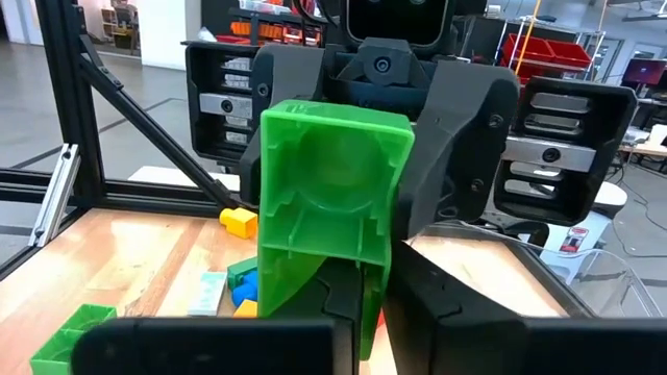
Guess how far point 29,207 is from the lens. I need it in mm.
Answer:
It's roughly 517 mm from the lens.
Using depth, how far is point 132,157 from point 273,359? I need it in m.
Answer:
Roughly 2.833 m.
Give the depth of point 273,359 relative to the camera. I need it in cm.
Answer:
It's about 3.5 cm away.
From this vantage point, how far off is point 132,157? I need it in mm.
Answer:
About 2444 mm from the camera.
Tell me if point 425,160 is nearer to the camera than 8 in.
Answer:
yep
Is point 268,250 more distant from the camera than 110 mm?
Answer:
nope
